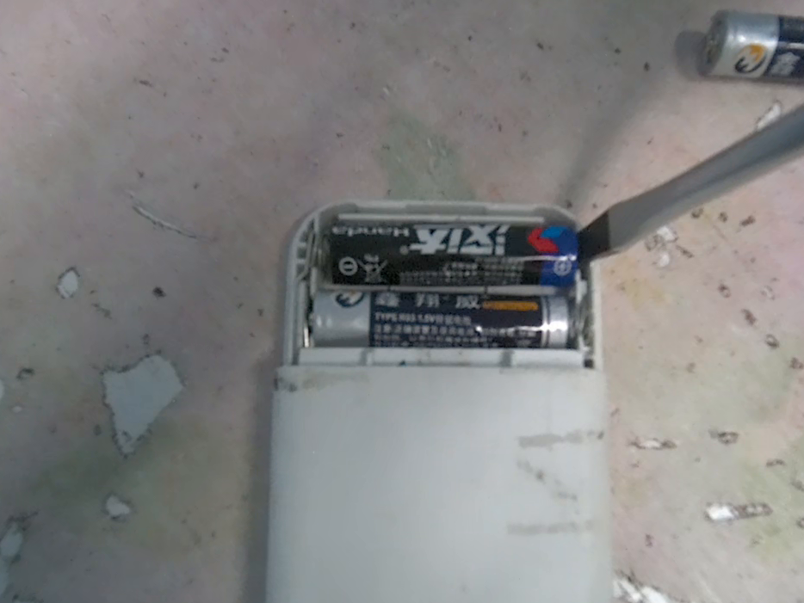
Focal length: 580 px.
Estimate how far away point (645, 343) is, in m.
0.11
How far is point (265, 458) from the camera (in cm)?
10.5
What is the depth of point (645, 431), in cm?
10.5
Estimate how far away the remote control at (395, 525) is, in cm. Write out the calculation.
Actual span ≈ 5.2 cm
Edges: (267, 525), (610, 527)
Span in pixels = √((610 - 267)² + (527 - 525)²) = 343 px
Distance = focal length × actual span / span in pixels = 580 × 5.2 / 343 = 8.8 cm
